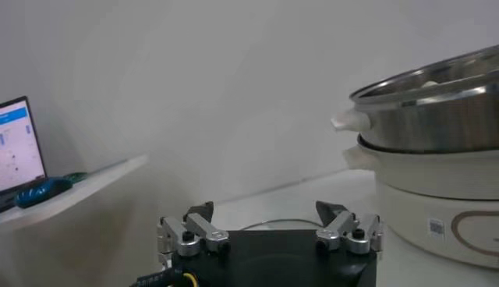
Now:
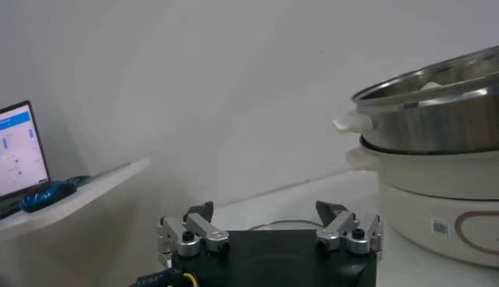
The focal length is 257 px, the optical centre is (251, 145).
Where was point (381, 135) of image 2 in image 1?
[379, 133]
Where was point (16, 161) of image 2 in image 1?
[13, 156]
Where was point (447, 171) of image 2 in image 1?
[444, 171]
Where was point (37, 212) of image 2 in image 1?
[32, 208]
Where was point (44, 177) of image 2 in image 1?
[41, 173]
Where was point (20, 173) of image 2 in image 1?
[17, 169]
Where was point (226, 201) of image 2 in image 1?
[222, 199]
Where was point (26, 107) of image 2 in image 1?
[24, 102]
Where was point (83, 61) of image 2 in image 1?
[81, 57]
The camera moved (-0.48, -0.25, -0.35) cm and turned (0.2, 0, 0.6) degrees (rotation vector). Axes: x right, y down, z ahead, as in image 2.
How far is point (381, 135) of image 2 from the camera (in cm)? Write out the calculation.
In image 1: (379, 133)
Lens distortion: small
Corrected for the turn = (379, 133) rotated by (-0.2, 0, -0.6) degrees = (379, 133)
Shift in x = 379 - 381 = -2 px, too small to triangulate
Depth ~ 34.2 cm
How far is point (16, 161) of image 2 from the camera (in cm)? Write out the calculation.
In image 1: (13, 156)
Lens distortion: small
Corrected for the turn = (13, 156) rotated by (-0.2, 0, -0.6) degrees = (13, 159)
Shift in x = 13 - 16 = -3 px, too small to triangulate
Depth ~ 70.1 cm
